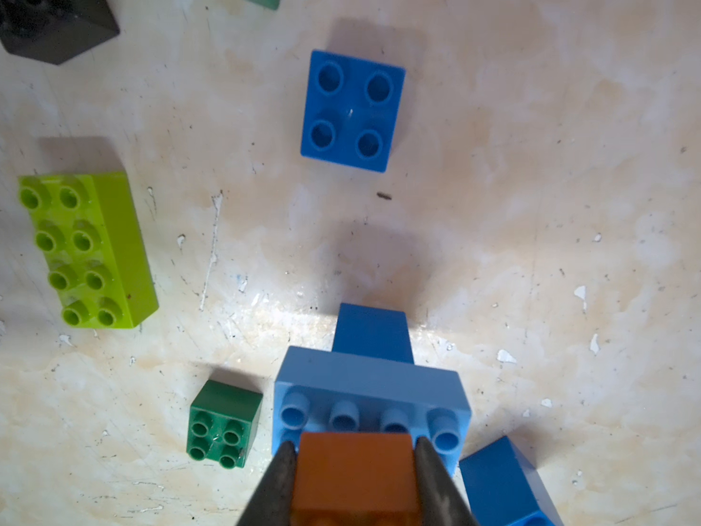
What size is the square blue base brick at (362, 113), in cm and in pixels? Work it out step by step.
Physical size ≈ 3.2 cm
Opposite edges: (305, 102), (396, 120)
Apparent size = sqrt((396 - 305)^2 + (120 - 102)^2) = 93 px
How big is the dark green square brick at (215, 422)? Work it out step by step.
Physical size ≈ 3.4 cm
Opposite edges: (189, 415), (255, 434)
Apparent size = sqrt((255 - 189)^2 + (434 - 415)^2) = 69 px
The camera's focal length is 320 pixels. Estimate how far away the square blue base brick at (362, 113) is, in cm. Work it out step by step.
Distance = focal length * physical size / apparent size = 320 * 3.2 / 93 = 11.0 cm
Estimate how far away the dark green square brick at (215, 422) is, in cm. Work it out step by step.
Distance = focal length * physical size / apparent size = 320 * 3.4 / 69 = 15.8 cm
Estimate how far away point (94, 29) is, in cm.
11.5
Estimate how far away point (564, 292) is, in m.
0.146
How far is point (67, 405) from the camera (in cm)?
19.1
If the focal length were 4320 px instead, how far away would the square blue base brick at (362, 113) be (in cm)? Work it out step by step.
Distance = focal length * physical size / apparent size = 4320 * 3.2 / 93 = 148.6 cm
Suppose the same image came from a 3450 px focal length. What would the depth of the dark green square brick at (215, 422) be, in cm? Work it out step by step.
Distance = focal length * physical size / apparent size = 3450 * 3.4 / 69 = 170.0 cm
